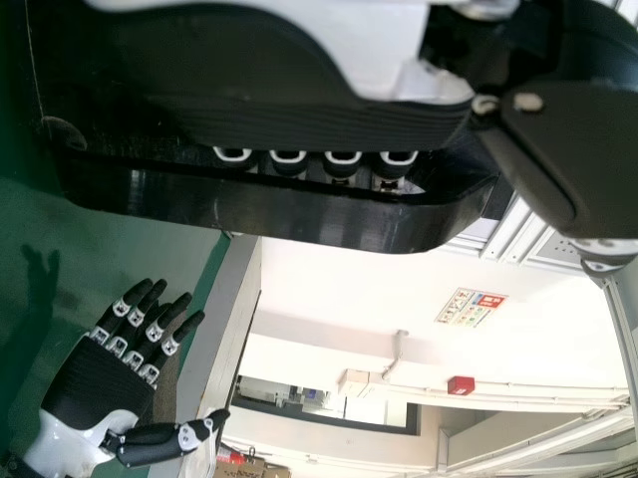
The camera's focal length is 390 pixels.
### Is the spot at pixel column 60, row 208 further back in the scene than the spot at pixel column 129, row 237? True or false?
False.

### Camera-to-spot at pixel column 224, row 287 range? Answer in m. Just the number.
0.757

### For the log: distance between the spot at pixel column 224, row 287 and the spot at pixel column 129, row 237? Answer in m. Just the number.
0.387

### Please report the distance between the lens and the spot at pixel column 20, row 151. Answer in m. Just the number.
0.201

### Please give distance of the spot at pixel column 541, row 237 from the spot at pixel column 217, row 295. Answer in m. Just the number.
0.713

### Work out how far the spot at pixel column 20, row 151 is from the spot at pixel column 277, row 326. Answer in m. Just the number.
1.063

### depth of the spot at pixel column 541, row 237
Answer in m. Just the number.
0.794

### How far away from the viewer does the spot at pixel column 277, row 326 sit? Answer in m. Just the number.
1.201

